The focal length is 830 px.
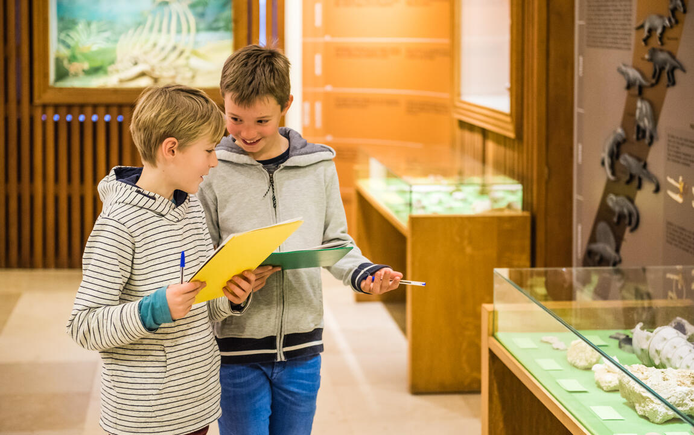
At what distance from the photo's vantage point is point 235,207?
2316 millimetres

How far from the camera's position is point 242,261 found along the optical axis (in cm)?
189

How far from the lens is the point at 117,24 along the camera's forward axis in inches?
316

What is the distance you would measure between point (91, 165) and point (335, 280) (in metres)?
2.64

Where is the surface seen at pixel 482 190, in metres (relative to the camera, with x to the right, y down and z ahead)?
(0.81, -0.16, 4.99)

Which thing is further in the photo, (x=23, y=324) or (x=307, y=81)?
(x=307, y=81)

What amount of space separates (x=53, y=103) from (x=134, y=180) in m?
6.44

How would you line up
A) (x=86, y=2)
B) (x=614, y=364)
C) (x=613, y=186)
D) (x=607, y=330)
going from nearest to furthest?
(x=614, y=364) < (x=607, y=330) < (x=613, y=186) < (x=86, y=2)

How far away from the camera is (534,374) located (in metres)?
2.73

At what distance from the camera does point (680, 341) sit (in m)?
2.52

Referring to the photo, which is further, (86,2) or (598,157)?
(86,2)

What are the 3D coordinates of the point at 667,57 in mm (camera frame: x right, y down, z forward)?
(1398, -698, 3635)

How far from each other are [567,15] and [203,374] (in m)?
3.51

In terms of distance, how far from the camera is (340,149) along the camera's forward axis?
343 inches

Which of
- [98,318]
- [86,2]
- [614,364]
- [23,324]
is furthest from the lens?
[86,2]

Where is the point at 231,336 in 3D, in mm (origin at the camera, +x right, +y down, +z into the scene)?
(-317, 325, 2289)

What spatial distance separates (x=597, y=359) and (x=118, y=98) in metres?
6.52

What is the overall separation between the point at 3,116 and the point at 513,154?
5.09 m

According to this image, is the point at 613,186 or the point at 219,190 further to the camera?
the point at 613,186

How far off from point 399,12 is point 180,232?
6528 mm

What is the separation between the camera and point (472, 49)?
6.43 m

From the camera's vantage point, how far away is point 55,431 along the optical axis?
4.23 meters

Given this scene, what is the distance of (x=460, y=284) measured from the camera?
4820 millimetres
